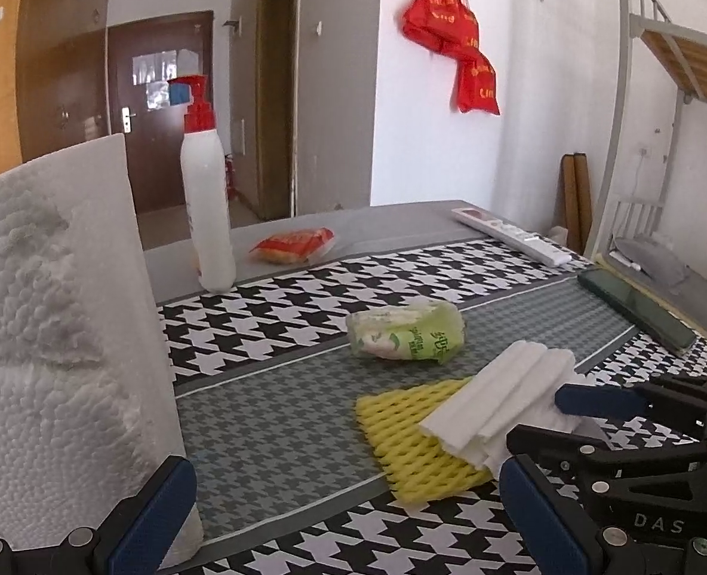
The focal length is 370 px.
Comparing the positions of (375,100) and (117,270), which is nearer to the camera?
(117,270)

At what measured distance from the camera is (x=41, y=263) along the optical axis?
5.5 cm

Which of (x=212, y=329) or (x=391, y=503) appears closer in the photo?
(x=391, y=503)

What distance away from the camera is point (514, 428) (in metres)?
0.16

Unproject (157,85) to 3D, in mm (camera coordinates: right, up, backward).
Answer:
(-1834, 2057, -2818)

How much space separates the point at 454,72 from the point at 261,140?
1.65 m

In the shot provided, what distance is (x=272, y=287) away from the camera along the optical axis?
13.38 inches

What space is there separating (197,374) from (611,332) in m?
0.37

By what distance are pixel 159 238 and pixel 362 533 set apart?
2.98 metres

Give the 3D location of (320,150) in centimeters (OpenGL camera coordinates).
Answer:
(-16.0, 69.1, -175.8)

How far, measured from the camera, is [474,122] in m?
1.52

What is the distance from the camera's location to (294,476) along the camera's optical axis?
16.7cm

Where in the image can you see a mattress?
(700, 294)

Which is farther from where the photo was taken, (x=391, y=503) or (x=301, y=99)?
(x=301, y=99)

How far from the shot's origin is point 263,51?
2232 millimetres

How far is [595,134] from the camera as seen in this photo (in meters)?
1.99

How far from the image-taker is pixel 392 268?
0.38 m

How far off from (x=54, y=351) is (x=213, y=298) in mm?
266
